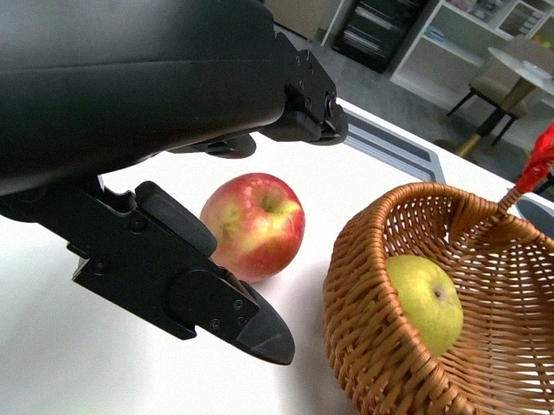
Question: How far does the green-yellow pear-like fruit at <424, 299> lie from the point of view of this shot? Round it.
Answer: ~19 cm

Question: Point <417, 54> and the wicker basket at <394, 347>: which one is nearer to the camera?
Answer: The wicker basket at <394, 347>

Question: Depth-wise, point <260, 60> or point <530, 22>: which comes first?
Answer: Point <260, 60>

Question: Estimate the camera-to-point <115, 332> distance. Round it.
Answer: ~18 cm

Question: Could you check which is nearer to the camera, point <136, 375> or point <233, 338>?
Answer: Point <233, 338>

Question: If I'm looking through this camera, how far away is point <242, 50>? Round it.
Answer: ~8 cm

